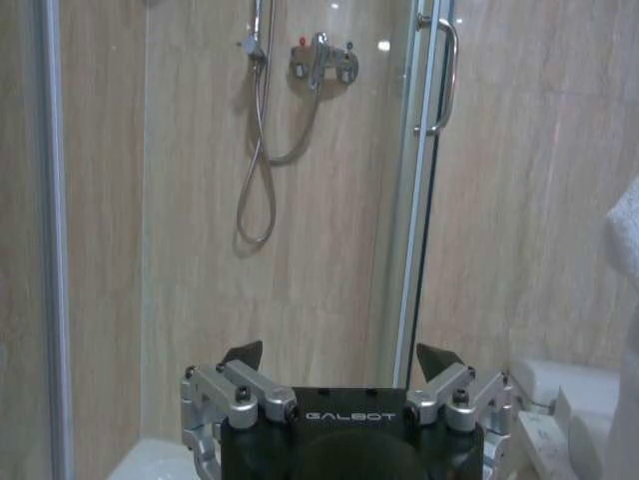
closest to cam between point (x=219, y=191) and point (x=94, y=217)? point (x=94, y=217)
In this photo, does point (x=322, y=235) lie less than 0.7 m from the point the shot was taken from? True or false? false
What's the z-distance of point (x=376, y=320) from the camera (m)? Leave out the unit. 1.012
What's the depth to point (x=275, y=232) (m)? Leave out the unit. 1.023
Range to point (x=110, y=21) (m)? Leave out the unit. 0.865
